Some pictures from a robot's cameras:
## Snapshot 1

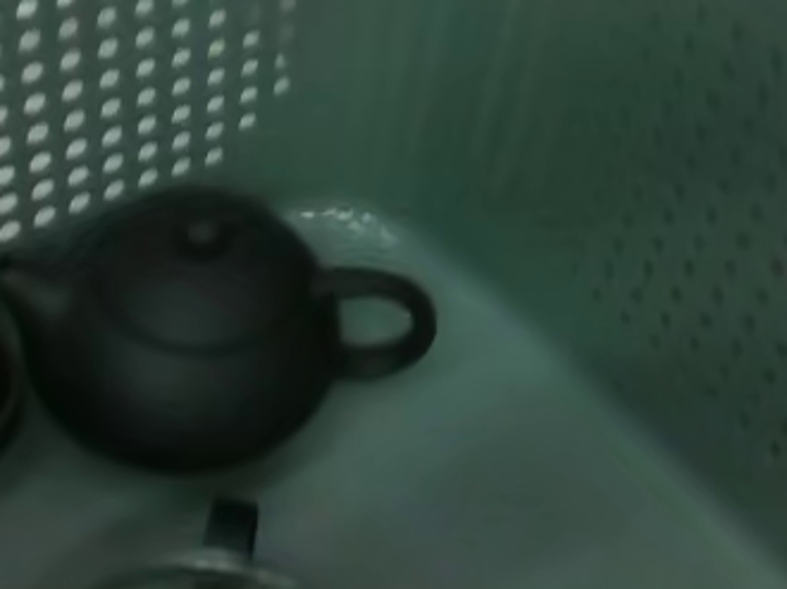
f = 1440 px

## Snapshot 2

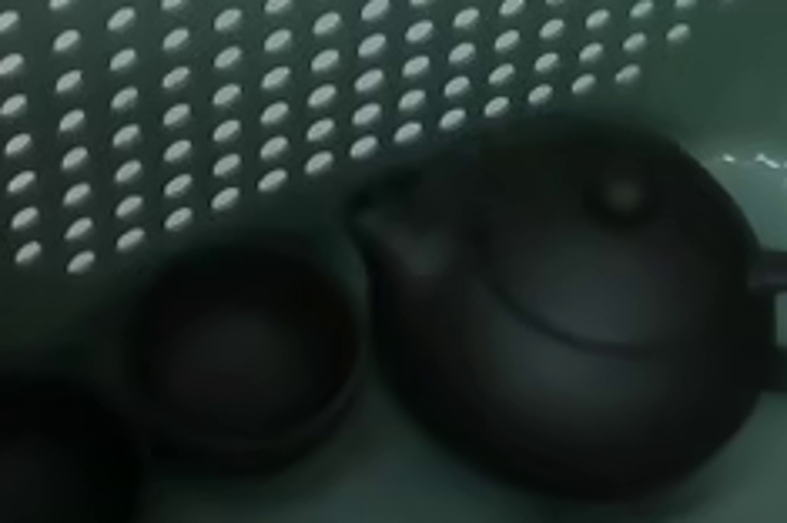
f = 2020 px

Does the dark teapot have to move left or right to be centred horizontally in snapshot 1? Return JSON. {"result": "right"}
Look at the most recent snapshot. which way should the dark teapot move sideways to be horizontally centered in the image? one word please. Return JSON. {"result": "left"}
